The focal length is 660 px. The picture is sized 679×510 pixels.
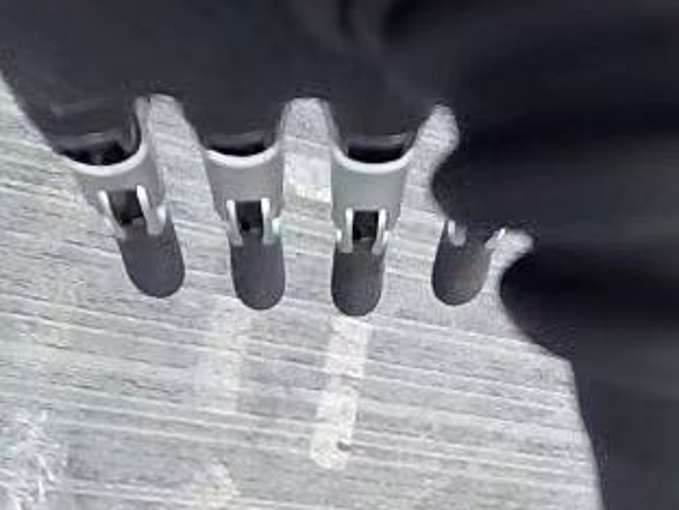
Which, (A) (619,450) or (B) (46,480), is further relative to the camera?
(B) (46,480)

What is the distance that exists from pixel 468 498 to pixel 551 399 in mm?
146

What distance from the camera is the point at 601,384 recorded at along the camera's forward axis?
0.065 metres

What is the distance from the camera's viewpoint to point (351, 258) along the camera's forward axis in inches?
7.41

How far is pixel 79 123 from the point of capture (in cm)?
10.2

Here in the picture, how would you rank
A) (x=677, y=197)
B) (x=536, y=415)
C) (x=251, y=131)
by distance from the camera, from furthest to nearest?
(x=536, y=415)
(x=251, y=131)
(x=677, y=197)

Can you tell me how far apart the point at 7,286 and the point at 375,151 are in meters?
0.540

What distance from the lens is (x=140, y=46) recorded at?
7.3 cm

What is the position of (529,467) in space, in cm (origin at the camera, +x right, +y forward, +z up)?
(20.8, 68.4, -22.9)

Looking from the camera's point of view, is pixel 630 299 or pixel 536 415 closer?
pixel 630 299

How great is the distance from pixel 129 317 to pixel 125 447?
4.66 inches

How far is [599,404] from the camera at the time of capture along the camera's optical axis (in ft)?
0.216

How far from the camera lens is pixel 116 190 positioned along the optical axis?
139 mm

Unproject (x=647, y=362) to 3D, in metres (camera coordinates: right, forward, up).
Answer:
(0.030, 0.062, -0.010)

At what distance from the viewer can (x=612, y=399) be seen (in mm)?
65

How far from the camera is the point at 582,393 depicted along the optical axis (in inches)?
2.69

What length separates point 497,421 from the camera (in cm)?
68.4

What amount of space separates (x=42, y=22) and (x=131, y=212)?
84 millimetres

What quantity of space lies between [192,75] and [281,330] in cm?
57.1

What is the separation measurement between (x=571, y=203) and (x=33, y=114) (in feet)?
0.272

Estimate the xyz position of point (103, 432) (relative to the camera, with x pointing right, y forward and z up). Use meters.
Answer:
(-0.211, 0.572, -0.157)

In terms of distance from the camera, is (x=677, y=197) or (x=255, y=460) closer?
(x=677, y=197)

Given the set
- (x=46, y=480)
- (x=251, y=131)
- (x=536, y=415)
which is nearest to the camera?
(x=251, y=131)
